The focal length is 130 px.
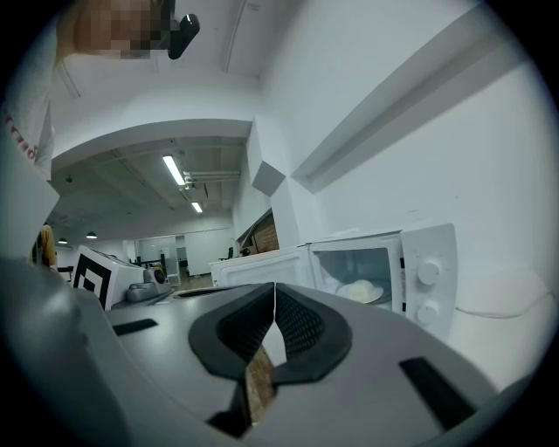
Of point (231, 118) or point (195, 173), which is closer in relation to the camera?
point (231, 118)

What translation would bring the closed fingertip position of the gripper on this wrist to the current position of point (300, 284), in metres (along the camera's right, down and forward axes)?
(0.091, 0.191, 0.355)

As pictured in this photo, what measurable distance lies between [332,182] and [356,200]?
21.1 centimetres

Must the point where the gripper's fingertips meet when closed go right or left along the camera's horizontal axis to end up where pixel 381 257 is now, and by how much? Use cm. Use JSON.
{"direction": "right", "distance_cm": 44.3}

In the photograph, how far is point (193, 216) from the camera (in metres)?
4.57

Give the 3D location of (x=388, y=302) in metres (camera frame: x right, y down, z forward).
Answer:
(0.310, 0.234, 0.268)

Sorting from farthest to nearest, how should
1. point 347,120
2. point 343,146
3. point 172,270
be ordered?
1. point 172,270
2. point 343,146
3. point 347,120

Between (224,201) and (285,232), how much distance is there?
4483mm

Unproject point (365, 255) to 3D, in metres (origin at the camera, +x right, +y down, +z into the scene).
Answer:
(0.409, 0.168, 0.538)

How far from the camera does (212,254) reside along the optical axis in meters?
4.54

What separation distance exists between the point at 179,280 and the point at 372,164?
19.106ft

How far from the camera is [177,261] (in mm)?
4086

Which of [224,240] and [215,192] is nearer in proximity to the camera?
[215,192]

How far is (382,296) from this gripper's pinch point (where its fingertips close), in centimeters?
43.1

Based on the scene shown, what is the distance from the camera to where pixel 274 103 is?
100.2 centimetres

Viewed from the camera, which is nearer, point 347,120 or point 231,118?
point 347,120

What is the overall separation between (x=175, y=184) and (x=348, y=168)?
475.3cm

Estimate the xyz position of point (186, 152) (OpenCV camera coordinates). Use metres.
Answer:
(-2.041, -1.501, 2.421)

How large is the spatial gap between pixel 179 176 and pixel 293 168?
10.313 ft

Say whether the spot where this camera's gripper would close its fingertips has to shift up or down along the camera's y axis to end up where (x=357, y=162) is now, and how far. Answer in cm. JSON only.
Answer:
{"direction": "up", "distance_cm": 35.0}

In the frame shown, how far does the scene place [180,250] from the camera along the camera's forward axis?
428.4 centimetres

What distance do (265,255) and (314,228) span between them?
1.803 feet

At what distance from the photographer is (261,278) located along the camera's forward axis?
43.2 centimetres

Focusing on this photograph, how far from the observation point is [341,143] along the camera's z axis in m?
0.63

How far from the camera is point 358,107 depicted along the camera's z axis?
391 millimetres

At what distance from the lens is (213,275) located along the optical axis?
0.38 m

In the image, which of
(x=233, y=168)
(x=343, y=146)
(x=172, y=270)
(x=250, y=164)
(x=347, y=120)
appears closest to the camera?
(x=347, y=120)
